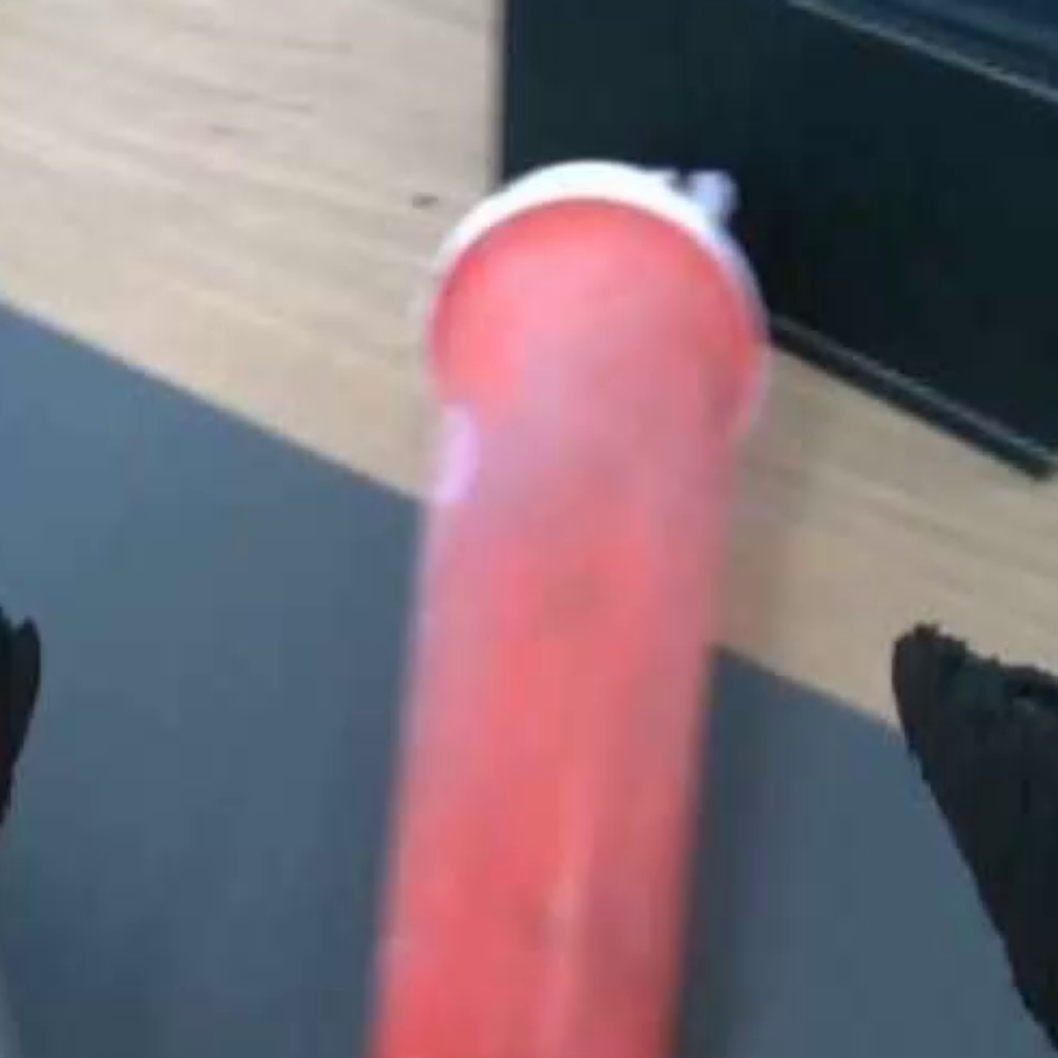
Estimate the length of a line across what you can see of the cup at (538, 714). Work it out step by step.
True span: about 6.6 cm
Edge pixels: (406, 697), (705, 736)
Span in pixels = sqrt((705 - 406)^2 + (736 - 697)^2) = 302 px
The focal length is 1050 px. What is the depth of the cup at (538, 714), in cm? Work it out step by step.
Distance from the camera = focal length * true span / span in pixels = 1050 * 6.6 / 302 = 22.9 cm
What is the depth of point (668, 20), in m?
0.307
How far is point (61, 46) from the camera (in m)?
0.448
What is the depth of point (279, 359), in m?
0.360
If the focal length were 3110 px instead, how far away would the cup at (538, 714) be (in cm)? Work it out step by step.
Distance from the camera = focal length * true span / span in pixels = 3110 * 6.6 / 302 = 68.0 cm
